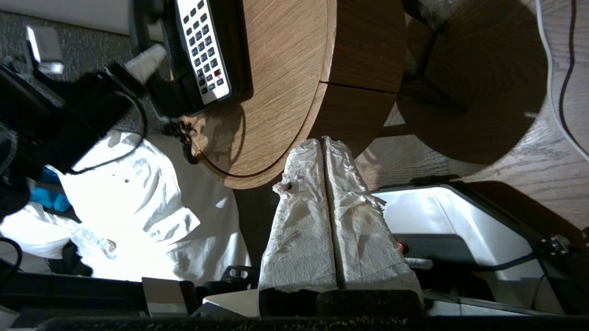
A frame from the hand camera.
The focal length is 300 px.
**Distance from the phone @ (202, 50) to point (287, 227)? No need to be exact.**
about 386 millimeters

**Which of point (286, 71) and the phone @ (202, 50) is at the greater distance from the camera?**
the phone @ (202, 50)

**Can you tell if point (236, 206) is closer to the camera than point (287, 227)? True or false?**
false

